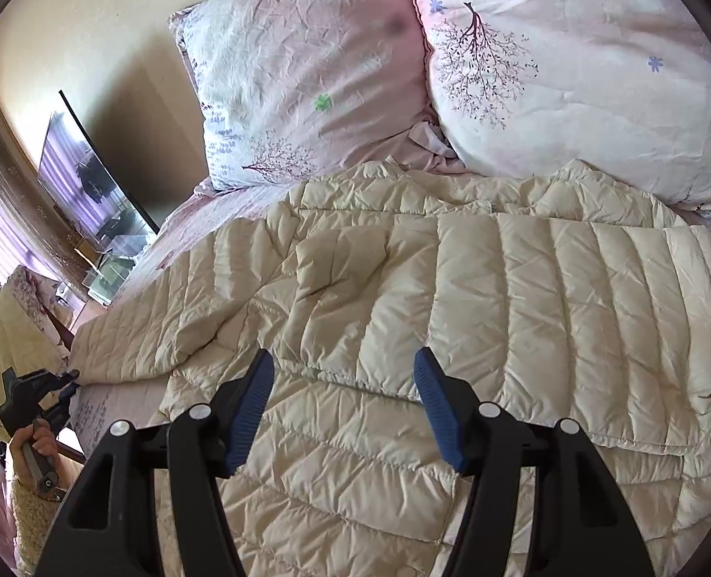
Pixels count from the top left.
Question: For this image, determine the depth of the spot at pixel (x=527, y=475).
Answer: 107 mm

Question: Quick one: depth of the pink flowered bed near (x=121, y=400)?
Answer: 245 mm

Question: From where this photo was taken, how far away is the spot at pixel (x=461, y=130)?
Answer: 292 mm

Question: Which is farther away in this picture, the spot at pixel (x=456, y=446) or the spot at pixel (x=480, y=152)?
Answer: The spot at pixel (x=480, y=152)

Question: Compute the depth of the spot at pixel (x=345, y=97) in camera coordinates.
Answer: 308 mm

